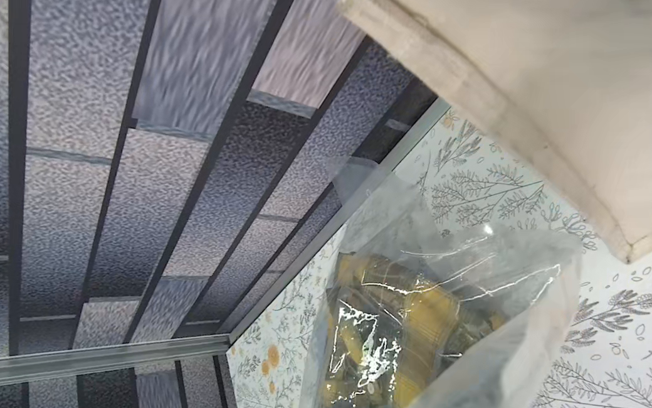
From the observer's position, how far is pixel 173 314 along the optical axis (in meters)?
0.774

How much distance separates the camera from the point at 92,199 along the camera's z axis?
1.582 ft

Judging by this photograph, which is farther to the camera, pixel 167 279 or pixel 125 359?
pixel 125 359

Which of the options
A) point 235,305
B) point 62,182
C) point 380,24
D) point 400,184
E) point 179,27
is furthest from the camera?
point 235,305

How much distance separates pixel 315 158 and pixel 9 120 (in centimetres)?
31.1

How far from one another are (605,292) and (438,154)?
216 millimetres

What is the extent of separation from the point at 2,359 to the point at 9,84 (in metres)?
0.570

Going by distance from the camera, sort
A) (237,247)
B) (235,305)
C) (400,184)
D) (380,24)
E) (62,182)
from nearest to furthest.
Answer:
(380,24) → (62,182) → (400,184) → (237,247) → (235,305)

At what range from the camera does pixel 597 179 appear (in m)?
0.218

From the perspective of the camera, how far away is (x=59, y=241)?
1.709 feet

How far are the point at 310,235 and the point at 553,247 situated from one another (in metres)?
0.384

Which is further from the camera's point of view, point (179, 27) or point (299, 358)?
point (299, 358)

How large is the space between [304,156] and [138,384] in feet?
1.958

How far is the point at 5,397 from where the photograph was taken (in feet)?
2.293

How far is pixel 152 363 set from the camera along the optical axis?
0.851 meters

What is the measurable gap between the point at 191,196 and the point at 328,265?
0.218 metres

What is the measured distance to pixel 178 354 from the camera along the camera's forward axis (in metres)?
0.877

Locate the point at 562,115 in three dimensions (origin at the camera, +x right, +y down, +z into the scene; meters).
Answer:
(0.094, -0.032, 0.173)

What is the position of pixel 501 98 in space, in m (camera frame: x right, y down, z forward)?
(0.062, -0.033, 0.153)

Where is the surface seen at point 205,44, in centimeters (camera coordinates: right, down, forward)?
(-10.1, -12.2, 38.1)

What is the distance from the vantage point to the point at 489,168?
0.433 m

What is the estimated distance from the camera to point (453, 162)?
46.9cm

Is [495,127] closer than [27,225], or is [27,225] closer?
[495,127]
